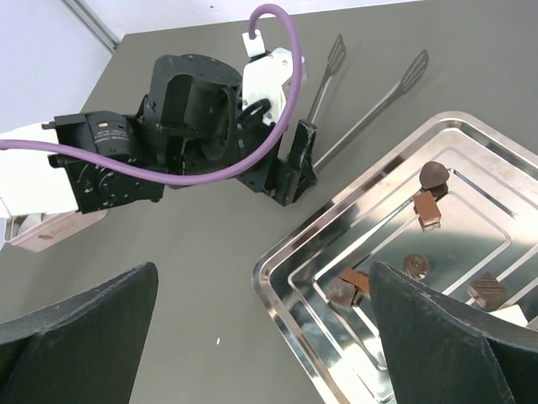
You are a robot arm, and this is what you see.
The side offset from the fingertips to the rectangular polished steel tray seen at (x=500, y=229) works out to 25.4 centimeters to the right.
The depth of the rectangular polished steel tray is 38.3 centimeters.
The approach-axis offset between the TCP and the chocolate seen at (x=417, y=267) is 12.9 centimeters.
The TCP must translate sideways to align with the chocolate seen at (x=417, y=267), by 16.4 centimeters to the right.
